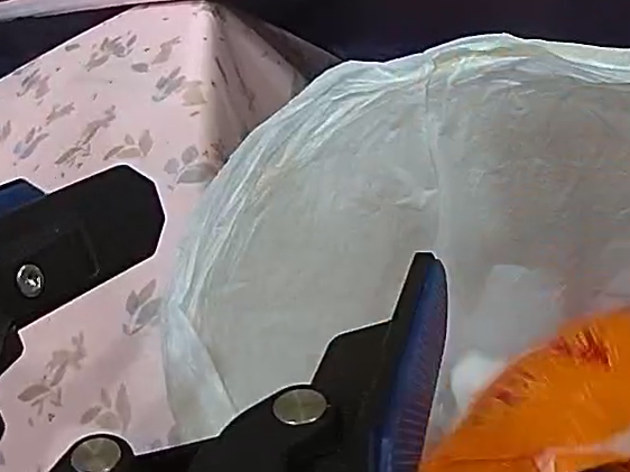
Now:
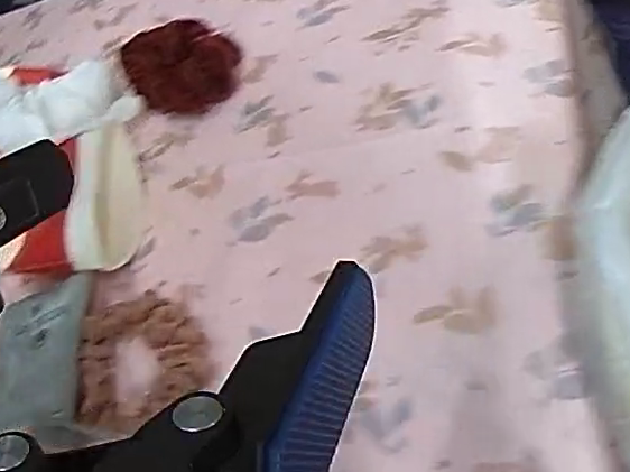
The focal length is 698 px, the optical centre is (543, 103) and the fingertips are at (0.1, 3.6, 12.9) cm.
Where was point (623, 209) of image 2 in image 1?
[198, 296]
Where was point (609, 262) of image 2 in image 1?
[179, 356]
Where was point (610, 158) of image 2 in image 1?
[189, 246]
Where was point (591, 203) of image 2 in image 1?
[170, 298]
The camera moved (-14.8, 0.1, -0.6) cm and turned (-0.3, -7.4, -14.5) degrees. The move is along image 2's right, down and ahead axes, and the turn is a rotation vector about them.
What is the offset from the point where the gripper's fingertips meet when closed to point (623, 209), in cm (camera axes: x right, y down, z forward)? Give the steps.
Match in image 1: (198, 296)
Lens distortion: too large to triangulate
Depth ~ 26.2 cm
Right of the camera = (x - centre x) * depth / focal length = (623 - 543) * 26.2 / 698 = 3.0 cm
Down from the camera = (y - centre y) * depth / focal length = (209 - 103) * 26.2 / 698 = 4.0 cm
Offset = (right, down, depth) - fingertips = (3.0, 4.0, 26.2) - (0.1, 3.6, 12.9) = (2.9, 0.4, 13.3) cm
Between the fingers? no
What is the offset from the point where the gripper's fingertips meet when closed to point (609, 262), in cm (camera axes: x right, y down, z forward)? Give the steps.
Match in image 1: (179, 356)
Lens distortion: too large to triangulate
Depth ~ 24.6 cm
Right of the camera ~ 2.4 cm
Down from the camera ~ 5.8 cm
Offset = (right, down, depth) - fingertips = (2.4, 5.8, 24.6) - (0.1, 3.6, 12.9) = (2.3, 2.2, 11.7) cm
Between the fingers? no
